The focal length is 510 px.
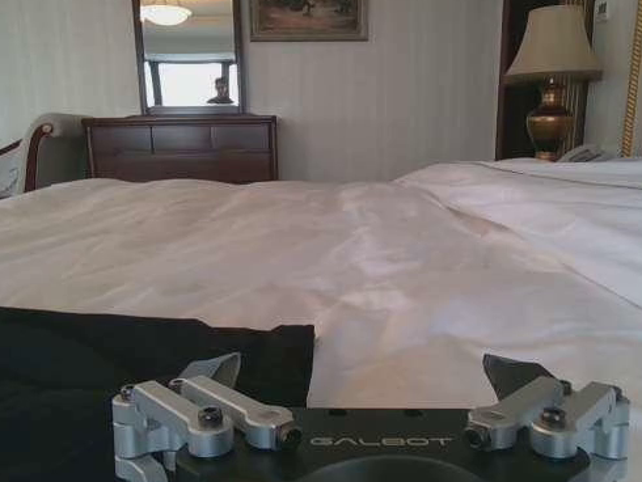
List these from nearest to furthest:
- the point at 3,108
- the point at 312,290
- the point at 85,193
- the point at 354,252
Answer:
the point at 312,290
the point at 354,252
the point at 85,193
the point at 3,108

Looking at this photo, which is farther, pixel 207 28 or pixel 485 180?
pixel 207 28

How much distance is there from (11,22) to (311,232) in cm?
360.4

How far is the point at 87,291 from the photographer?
566mm

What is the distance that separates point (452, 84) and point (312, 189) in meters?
2.548

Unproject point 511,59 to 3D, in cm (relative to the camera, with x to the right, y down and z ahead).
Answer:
(131.2, -124.9, 348.1)

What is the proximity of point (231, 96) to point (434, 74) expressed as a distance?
1438 mm

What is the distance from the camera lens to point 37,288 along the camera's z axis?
58.0 cm

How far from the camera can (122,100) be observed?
11.746ft

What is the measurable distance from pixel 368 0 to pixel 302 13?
467 millimetres

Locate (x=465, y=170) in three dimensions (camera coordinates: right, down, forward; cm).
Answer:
(35.0, -16.9, 123.0)

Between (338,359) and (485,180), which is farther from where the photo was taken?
(485,180)

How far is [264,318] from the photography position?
49.5 centimetres

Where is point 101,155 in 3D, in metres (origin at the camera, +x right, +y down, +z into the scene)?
(-1.340, -0.525, 3.177)

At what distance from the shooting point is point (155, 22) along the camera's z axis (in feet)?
11.349

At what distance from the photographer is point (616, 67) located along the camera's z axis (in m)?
2.252

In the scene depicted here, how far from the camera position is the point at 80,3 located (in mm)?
3443

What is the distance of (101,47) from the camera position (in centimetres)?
350.5

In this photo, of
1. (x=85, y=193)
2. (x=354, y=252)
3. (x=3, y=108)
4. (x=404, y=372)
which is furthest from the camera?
(x=3, y=108)

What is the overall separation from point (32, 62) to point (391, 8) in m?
2.462

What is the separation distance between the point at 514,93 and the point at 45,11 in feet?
10.531

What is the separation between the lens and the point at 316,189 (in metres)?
1.503

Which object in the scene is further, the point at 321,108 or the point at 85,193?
the point at 321,108
